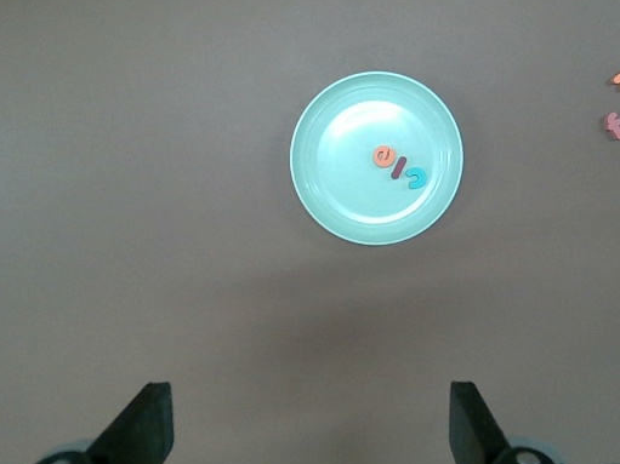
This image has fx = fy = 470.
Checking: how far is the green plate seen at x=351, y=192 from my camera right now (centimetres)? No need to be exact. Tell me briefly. The green plate seen at x=351, y=192 sits about 56 cm away.
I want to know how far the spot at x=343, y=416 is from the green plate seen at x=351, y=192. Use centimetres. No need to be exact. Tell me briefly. About 29 cm, straight-line.
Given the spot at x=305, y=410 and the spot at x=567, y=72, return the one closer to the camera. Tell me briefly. The spot at x=567, y=72, it seems.
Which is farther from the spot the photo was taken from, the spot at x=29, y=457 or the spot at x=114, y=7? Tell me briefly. It would be the spot at x=29, y=457.
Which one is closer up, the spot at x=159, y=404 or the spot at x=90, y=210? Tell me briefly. The spot at x=159, y=404 is nearer.
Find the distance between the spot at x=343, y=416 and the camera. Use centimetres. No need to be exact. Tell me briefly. Close to 61 cm.
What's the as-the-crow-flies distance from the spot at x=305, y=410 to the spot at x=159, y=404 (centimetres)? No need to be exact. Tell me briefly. Somewhere around 50 cm.
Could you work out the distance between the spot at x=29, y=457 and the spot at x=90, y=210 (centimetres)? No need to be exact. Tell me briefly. Looks like 34 cm.
